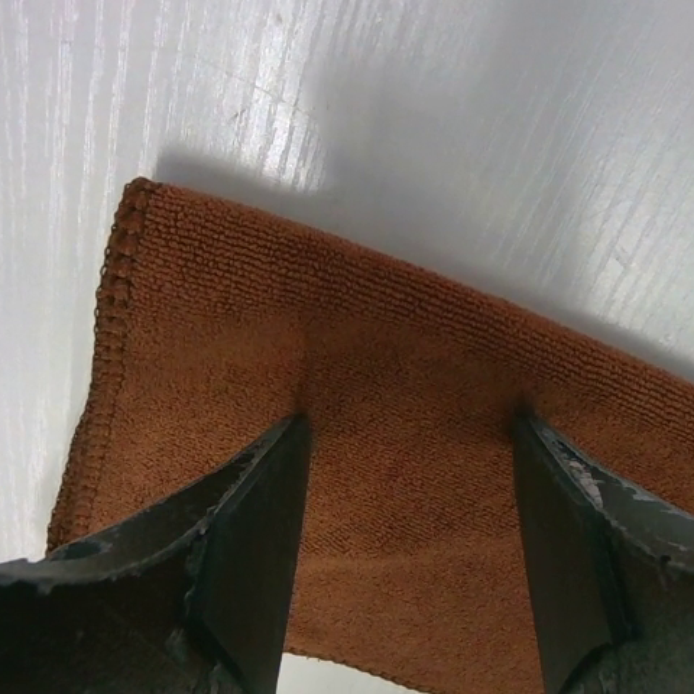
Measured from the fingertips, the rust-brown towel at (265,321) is 4.2 cm away.
